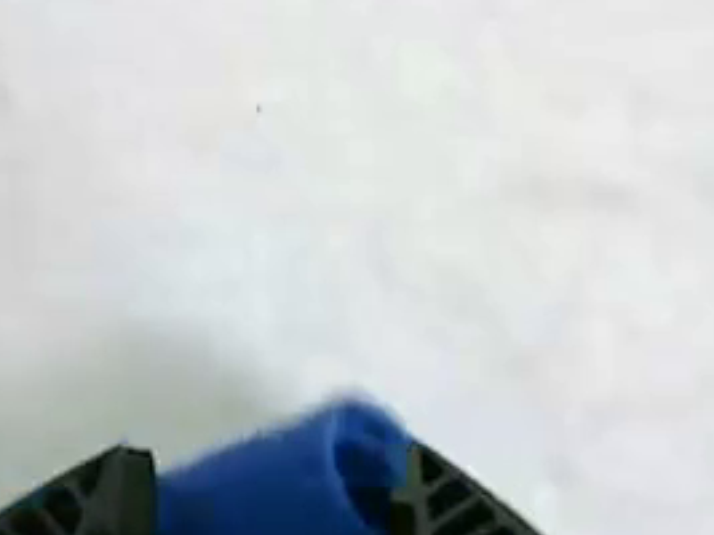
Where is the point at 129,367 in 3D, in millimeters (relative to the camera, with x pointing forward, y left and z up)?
(156, 30, -13)

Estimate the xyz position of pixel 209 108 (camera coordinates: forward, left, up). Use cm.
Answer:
(15.8, 1.9, 2.1)

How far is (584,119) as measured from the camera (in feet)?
0.54

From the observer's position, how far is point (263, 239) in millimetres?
159

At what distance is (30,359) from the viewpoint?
6.06 inches

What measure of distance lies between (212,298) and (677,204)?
0.204 ft

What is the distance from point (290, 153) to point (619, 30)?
0.149 feet

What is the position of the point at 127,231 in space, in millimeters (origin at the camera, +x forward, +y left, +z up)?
(156, 30, 5)

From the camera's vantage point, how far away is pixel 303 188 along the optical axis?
15.9 cm

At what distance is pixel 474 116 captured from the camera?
16.2 cm

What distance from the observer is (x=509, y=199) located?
0.534 ft

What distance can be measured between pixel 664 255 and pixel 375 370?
4.1cm

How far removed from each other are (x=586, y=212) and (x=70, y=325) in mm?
69

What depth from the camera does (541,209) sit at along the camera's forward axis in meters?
0.16

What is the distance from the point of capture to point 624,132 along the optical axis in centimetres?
16.4

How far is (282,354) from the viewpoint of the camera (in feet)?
0.52
